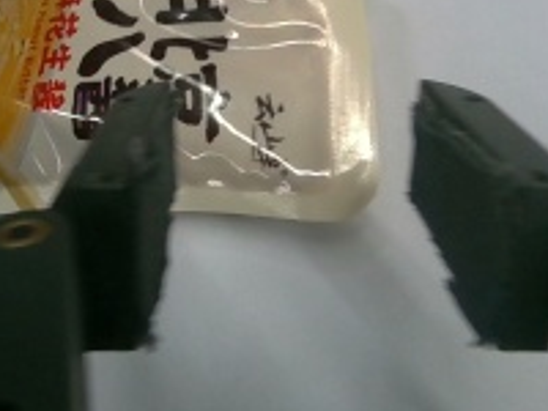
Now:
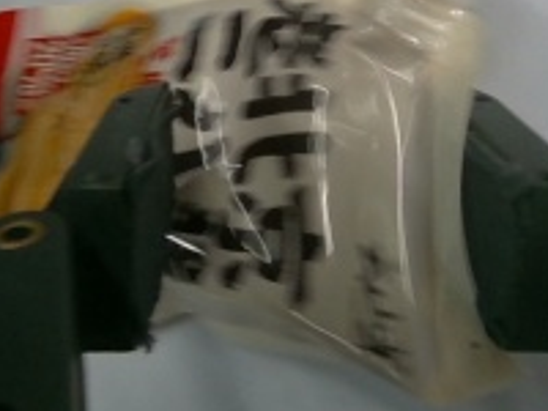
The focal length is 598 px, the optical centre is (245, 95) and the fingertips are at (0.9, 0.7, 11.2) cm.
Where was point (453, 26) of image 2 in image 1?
out of view
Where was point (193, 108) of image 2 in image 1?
[114, 12]
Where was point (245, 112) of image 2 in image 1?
[161, 18]
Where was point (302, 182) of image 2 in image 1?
[214, 62]
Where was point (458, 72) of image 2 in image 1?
out of view
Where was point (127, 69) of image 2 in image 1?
out of view
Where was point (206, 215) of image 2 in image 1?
[120, 87]
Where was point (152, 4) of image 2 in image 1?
out of view
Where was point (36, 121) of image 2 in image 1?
out of view
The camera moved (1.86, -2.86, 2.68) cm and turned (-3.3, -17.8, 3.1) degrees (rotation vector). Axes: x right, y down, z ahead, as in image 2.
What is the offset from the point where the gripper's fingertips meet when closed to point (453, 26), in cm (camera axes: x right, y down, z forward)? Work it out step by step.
Same point in image 1: out of view, so can't triangulate
Estimated depth ≈ 9.5 cm
Right of the camera = (x - centre x) × depth / focal length = (453 - 245) × 9.5 / 598 = 3.3 cm
Down from the camera = (y - centre y) × depth / focal length = (26 - 95) × 9.5 / 598 = -1.1 cm
From the fingertips = (right, down, depth) - fingertips = (3.3, -1.1, 9.5) - (0.9, 0.7, 11.2) = (2.4, -1.8, -1.7) cm
If I closed now, would that point be between the fingertips? no
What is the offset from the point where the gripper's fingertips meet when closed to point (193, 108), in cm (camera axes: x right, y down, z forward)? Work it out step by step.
Same point in image 1: (114, 12)
Lens distortion: small
Corrected for the turn = (114, 12) rotated by (3.3, 17.8, -3.1) degrees = (296, -20)
Shift in y = -20 - 108 = -128 px
Pixels from centre = -20 - 95 = -115 px
Depth = (focal length × move down - pixels from centre × move ahead) / shift = (598 × (-2.86) - (-115) × 2.68) / (-128) = (-1710.28 - (-308.2)) / (-128) = -1402.08 / (-128) = 11.0 cm
Right of the camera = (x - centre x) × depth / focal length = (193 - 245) × 11.0 / 598 = -1.0 cm
Down from the camera = (y - centre y) × depth / focal length = (108 - 95) × 11.0 / 598 = 0.2 cm
From the fingertips = (right, down, depth) - fingertips = (-1.0, 0.2, 11.0) - (0.9, 0.7, 11.2) = (-1.9, -0.5, -0.2) cm
If I closed now, would that point be between the fingertips? yes
